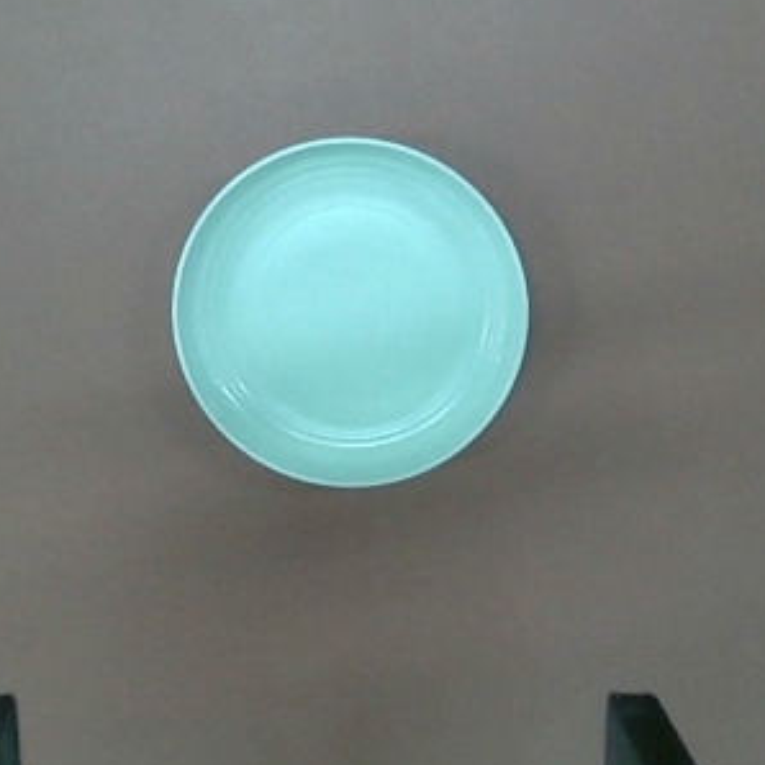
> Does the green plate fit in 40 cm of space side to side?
yes
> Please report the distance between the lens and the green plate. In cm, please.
57.3 cm
